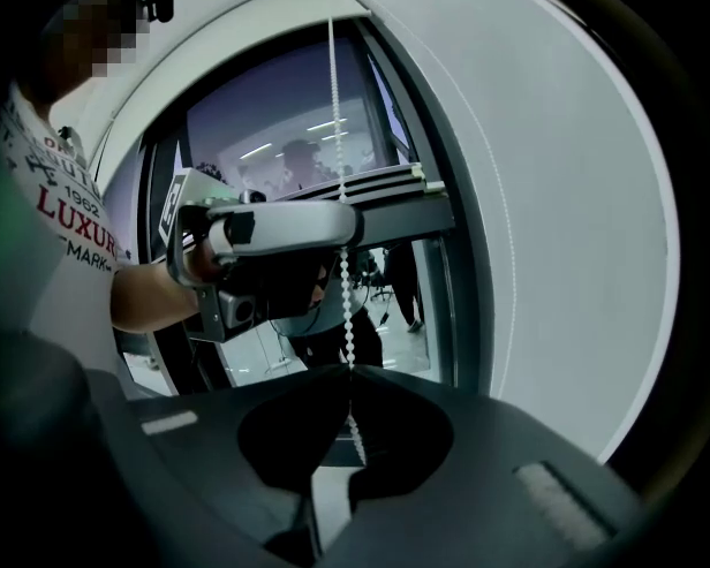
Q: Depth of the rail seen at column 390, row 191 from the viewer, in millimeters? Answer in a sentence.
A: The distance from the camera to the rail seen at column 390, row 191 is 280 millimeters.
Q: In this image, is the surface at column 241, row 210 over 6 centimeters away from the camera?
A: Yes.
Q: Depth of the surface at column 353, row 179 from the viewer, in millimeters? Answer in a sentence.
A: The surface at column 353, row 179 has a depth from the camera of 289 millimeters.
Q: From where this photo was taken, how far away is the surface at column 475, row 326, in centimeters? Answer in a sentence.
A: The z-distance from the camera to the surface at column 475, row 326 is 30.6 centimeters.
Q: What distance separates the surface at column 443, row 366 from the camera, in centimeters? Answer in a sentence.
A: From where the picture was taken, the surface at column 443, row 366 is about 49.2 centimeters away.
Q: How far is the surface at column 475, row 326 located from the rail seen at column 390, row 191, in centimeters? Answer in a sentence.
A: The distance of the surface at column 475, row 326 from the rail seen at column 390, row 191 is about 30.9 centimeters.
